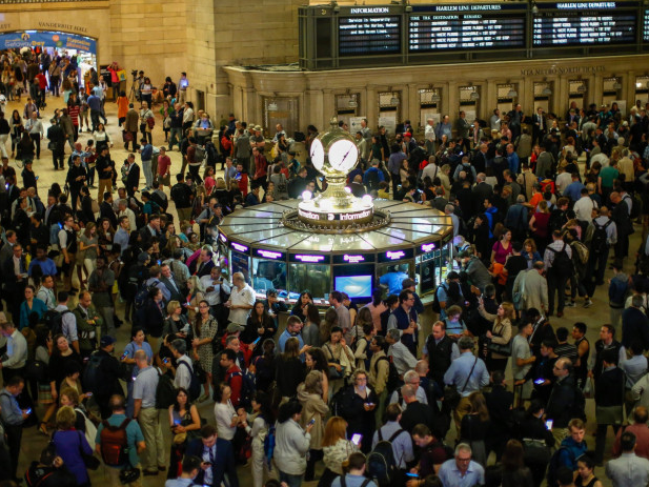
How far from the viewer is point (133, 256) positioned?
49.7ft

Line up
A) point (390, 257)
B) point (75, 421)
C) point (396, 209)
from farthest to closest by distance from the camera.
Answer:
point (396, 209) → point (390, 257) → point (75, 421)

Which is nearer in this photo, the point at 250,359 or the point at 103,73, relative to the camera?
the point at 250,359

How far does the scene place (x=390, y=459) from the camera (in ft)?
30.5

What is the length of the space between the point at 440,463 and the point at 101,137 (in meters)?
16.3

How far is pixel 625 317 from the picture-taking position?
40.6ft

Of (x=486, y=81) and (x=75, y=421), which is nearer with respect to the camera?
(x=75, y=421)

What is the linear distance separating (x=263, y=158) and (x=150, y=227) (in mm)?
5979

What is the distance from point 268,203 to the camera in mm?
17688

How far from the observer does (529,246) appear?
14.2 meters

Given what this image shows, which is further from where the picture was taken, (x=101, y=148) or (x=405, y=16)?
(x=405, y=16)

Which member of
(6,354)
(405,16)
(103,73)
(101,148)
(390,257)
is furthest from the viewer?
(103,73)

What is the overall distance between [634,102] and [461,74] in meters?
5.47

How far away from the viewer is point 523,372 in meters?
11.7

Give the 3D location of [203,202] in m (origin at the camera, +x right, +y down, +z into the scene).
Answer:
(-2.04, -0.69, 17.96)

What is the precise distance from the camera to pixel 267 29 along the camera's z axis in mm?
27672

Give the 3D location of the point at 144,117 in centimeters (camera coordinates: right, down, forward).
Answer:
(-459, -322, 2711)

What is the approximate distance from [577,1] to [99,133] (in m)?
12.6

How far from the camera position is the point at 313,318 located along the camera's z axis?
1215 cm

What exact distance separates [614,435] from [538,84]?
17279 millimetres

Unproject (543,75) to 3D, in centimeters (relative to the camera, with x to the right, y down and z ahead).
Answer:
(565, -434, 2739)

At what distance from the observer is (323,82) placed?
25159 mm

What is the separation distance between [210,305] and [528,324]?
4.27 m
